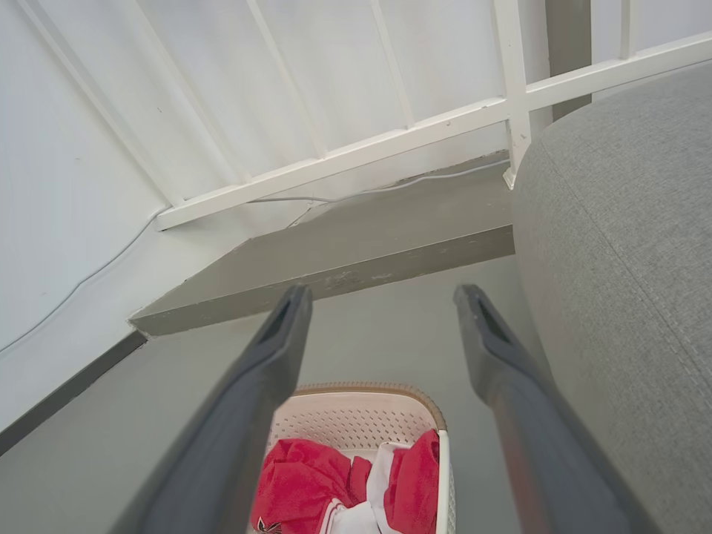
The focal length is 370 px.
Along the depth axis, the spot at pixel x=217, y=370 lies beyond the spot at pixel x=566, y=268 by 49.8 centimetres.
Along the depth axis, the spot at pixel x=494, y=169 lies beyond the spot at pixel x=557, y=295 by 54.8 centimetres.
Along the depth axis, the spot at pixel x=142, y=218 lies beyond the spot at pixel x=2, y=44 by 23.4 centimetres.
The 3D distance between the spot at pixel x=142, y=218 and the spot at pixel x=494, y=169 comes to 84.9 centimetres.
The real-world distance between the spot at pixel x=566, y=268 and the spot at pixel x=557, y=295 is approximately 2.7 centimetres.
